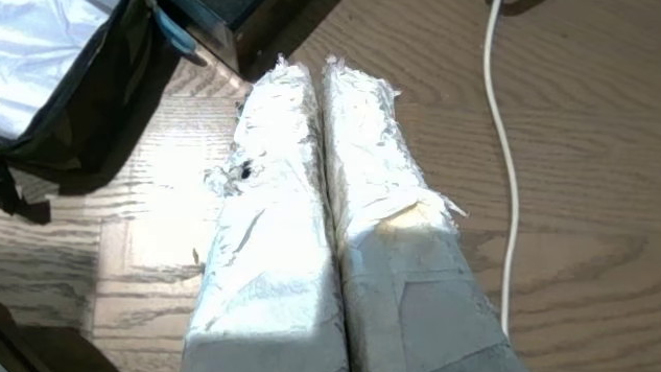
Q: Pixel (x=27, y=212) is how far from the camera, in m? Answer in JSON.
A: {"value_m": 0.680}
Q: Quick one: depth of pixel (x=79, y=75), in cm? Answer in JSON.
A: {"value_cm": 53.8}
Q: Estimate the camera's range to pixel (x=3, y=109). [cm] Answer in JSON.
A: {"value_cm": 67.2}
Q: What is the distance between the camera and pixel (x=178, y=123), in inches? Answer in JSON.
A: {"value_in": 27.8}
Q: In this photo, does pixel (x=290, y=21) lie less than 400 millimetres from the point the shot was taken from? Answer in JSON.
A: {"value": false}
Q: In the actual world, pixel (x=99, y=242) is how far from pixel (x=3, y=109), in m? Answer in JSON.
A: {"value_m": 0.174}
